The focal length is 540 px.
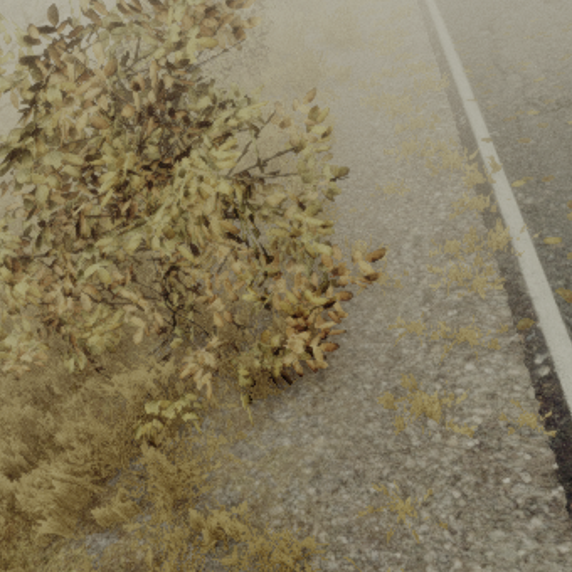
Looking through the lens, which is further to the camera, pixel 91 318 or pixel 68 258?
pixel 91 318

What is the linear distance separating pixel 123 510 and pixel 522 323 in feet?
12.1

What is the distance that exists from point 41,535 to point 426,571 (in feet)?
9.53

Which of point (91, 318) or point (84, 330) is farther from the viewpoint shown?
point (84, 330)

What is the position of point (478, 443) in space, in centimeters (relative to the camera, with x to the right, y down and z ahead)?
(139, 118, 410)

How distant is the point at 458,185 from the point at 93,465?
5.39 metres

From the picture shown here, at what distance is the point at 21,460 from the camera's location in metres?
4.42

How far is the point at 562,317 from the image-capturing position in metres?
4.84

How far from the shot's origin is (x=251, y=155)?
349 inches

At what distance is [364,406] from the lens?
4.54 metres

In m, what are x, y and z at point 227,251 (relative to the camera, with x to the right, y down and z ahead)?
(-0.45, -0.24, 4.00)

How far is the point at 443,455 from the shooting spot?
4077 mm

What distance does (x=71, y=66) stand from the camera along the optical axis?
11.6 feet

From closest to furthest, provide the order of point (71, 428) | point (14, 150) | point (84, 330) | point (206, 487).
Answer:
point (14, 150) < point (206, 487) < point (71, 428) < point (84, 330)

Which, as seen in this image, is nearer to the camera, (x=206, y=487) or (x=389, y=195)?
(x=206, y=487)

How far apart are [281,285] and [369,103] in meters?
6.50

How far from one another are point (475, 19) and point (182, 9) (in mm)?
9940

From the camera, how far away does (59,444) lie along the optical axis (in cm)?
456

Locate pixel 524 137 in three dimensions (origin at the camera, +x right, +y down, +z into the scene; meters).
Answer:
(2.98, -1.86, 7.51)

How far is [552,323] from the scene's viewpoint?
480 centimetres

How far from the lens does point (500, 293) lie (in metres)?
5.36

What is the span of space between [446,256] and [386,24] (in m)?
9.75

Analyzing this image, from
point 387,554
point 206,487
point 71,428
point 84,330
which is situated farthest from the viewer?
point 84,330
